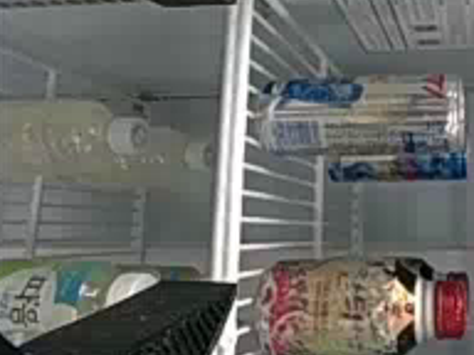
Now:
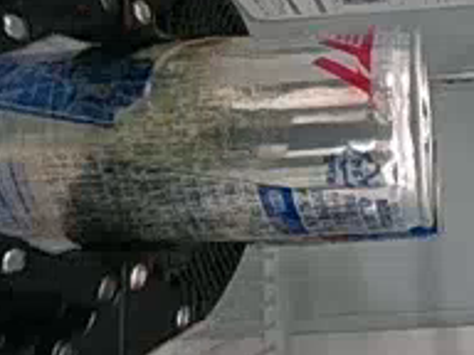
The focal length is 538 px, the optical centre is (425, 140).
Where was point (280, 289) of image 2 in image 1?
[362, 219]
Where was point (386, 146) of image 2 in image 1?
[446, 118]
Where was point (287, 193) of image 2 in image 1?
[409, 136]
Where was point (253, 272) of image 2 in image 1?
[346, 205]
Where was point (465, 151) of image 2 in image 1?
out of view
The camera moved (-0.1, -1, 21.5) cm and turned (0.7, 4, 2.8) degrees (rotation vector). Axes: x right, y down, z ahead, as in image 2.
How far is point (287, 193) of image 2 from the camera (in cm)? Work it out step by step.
Same point in image 1: (409, 136)
Lens distortion: small
With the camera's turn undone = (409, 136) rotated by (-0.7, -4, -2.8) degrees = (371, 144)
Disparity in x = 371 - 287 = 84 px
Pixels from centre = 371 - 425 = -54 px
Depth = (focal length * move right - pixels from centre * move ahead) / disparity = (538 * (-0.1) - (-54) * 21.5) / 84 = (-53.8 - (-1161)) / 84 = 1107.2 / 84 = 13.2 cm
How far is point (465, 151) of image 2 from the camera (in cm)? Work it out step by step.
Same point in image 1: out of view, so can't triangulate
Depth by eye: about 43.8 cm
